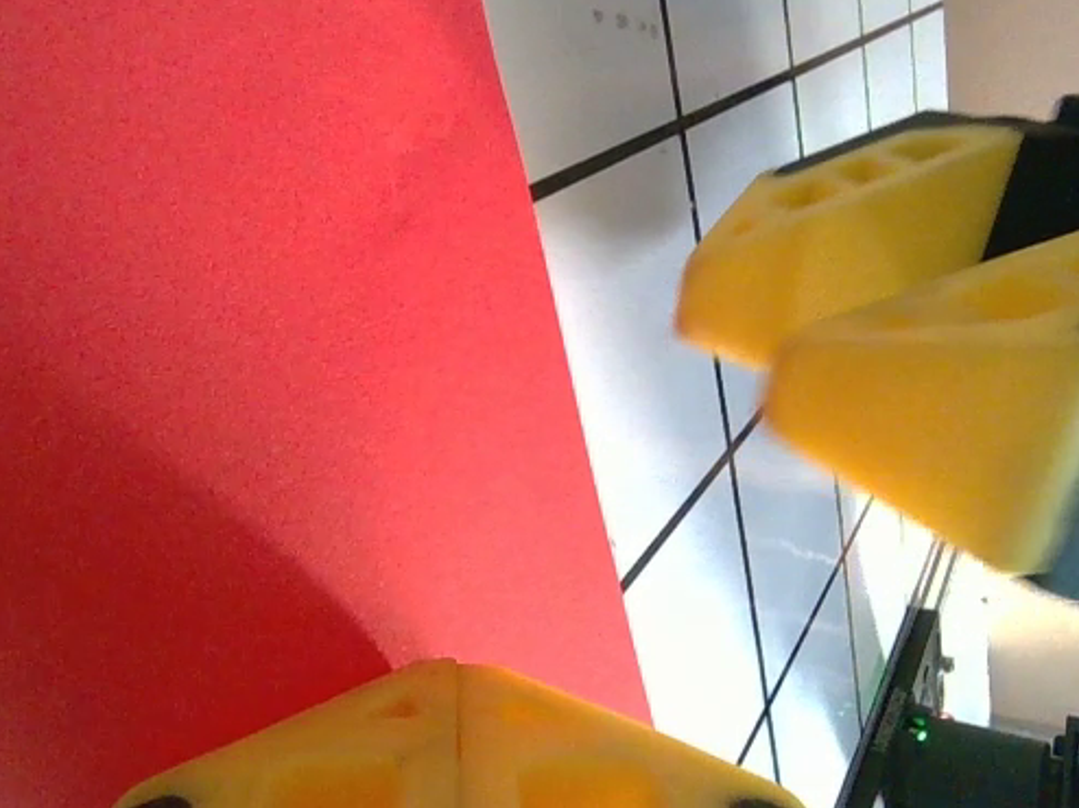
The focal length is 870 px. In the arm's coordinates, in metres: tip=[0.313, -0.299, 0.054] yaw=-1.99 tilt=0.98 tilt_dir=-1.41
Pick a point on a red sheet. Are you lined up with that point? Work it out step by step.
Red sheet: pixel (162, 420)
Where the gripper would land if it went straight down: (212, 640)
Offset right in the picture ≈ -0.009 m
Offset up in the picture ≈ 0.030 m
Picture right, in the arm's axes = (cos(yaw), sin(yaw)) = (cos(-1.99), sin(-1.99)) = (-0.407, -0.913)
Picture up, in the arm's axes = (-sin(yaw), cos(yaw)) = (0.913, -0.407)
Move = offset right × picture right + offset up × picture up = -0.009 × (-0.407, -0.913) + 0.030 × (0.913, -0.407) = (0.031, -0.004) m
Goal = tip + move = (0.313, -0.299) + (0.031, -0.004) = (0.344, -0.303) m
Length of the move = √(0.031² + (-0.004)²) = 0.031 m
Lined up (within 0.02 m)? 0.031 ≥ 0.02, so no
